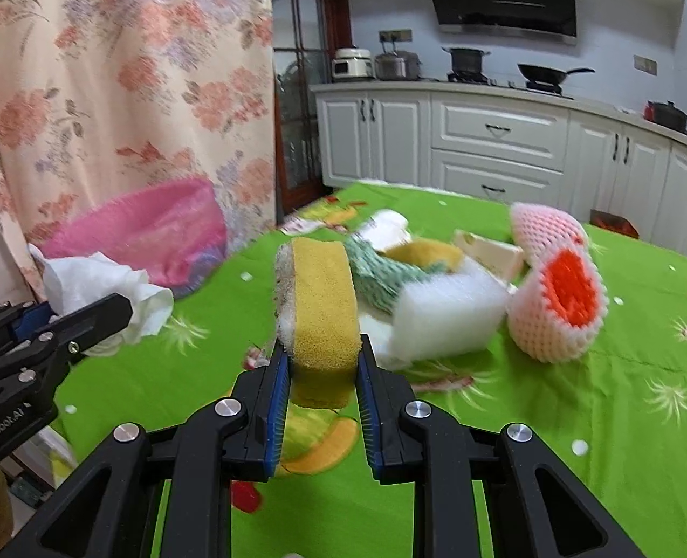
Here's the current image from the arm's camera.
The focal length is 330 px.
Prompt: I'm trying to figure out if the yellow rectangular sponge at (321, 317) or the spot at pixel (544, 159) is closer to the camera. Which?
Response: the yellow rectangular sponge at (321, 317)

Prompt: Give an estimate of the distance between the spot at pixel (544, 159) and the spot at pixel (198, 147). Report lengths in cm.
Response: about 152.1 cm

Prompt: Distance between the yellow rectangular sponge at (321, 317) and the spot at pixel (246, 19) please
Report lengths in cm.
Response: about 79.3 cm

